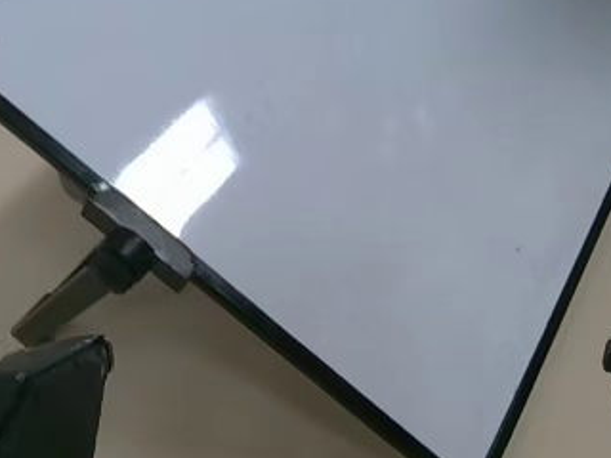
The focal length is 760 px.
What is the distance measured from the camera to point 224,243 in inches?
8.37

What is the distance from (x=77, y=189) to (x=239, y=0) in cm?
8.7

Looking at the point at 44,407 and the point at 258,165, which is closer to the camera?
the point at 44,407

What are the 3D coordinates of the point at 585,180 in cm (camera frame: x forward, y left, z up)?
(28.5, -10.6, 1.8)

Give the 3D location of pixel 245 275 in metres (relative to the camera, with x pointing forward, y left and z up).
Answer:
(0.211, 0.017, -0.013)

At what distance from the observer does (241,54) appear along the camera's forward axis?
9.46 inches

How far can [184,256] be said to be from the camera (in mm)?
204

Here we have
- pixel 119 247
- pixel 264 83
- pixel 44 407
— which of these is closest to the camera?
pixel 44 407

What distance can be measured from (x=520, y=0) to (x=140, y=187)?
18.7cm

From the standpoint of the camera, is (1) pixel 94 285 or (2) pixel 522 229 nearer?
(1) pixel 94 285

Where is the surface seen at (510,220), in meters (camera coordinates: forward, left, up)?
(0.261, -0.071, 0.003)

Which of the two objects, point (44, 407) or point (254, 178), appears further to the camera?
point (254, 178)

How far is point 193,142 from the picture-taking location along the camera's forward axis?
22.1 cm

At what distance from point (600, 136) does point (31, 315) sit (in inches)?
8.87

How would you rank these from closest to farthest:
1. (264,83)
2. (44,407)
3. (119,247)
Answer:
(44,407), (119,247), (264,83)

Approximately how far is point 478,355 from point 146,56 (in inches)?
5.37

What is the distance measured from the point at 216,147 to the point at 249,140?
11mm

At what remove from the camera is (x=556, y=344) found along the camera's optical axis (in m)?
0.252

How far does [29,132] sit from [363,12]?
0.127 metres

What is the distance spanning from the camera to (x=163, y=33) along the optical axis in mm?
231

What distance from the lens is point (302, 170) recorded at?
233 millimetres

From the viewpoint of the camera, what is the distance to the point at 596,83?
31.2 cm

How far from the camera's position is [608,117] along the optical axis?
307 millimetres
